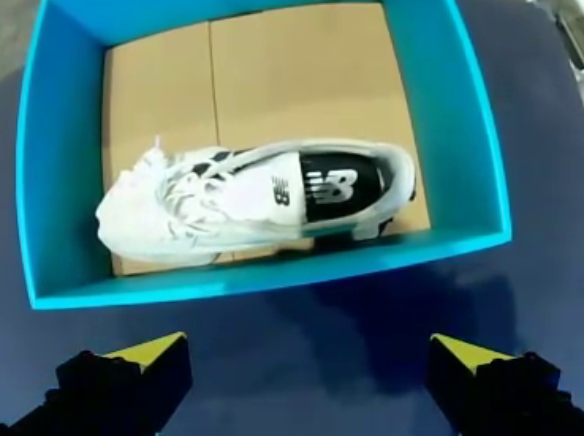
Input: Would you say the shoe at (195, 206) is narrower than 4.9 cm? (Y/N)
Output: N.
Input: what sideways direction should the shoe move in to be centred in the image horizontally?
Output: Right.
